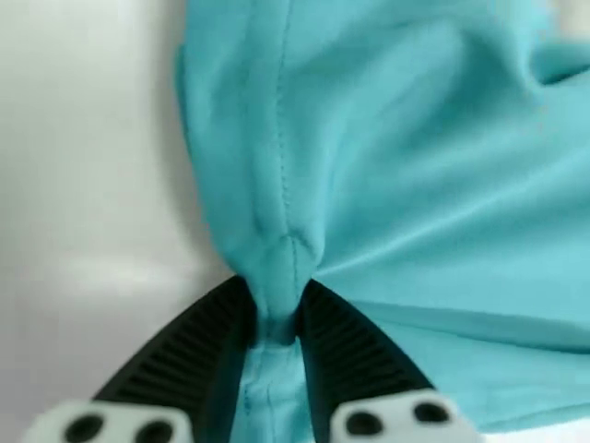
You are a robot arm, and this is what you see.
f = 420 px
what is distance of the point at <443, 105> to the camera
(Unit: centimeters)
The point at <443, 105> appears at a camera distance of 11.5 centimeters.
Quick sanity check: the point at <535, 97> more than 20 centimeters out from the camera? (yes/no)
No
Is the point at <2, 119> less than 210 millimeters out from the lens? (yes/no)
Yes
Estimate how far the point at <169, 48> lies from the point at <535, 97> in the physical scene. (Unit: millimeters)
The real-world distance between the point at <535, 97> and the point at <169, 48> is approximately 96 millimeters.
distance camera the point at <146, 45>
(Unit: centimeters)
From where the picture was taken, the point at <146, 45> is about 9.9 centimeters away.
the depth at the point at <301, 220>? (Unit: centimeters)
The depth of the point at <301, 220> is 11.7 centimeters.
